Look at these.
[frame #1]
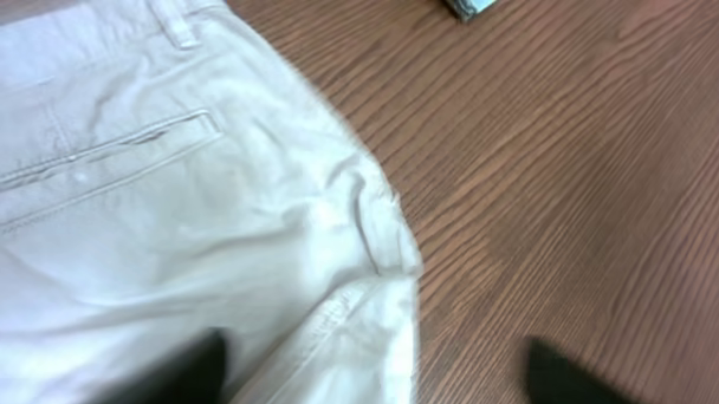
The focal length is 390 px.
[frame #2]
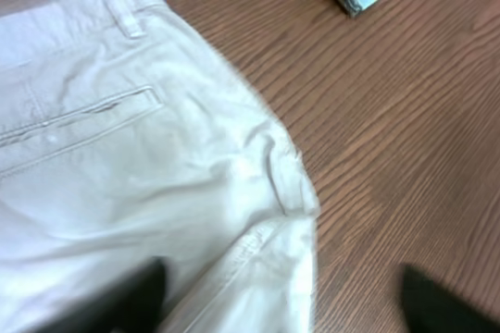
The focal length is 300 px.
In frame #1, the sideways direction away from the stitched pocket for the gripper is right.
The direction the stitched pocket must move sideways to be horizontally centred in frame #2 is right.
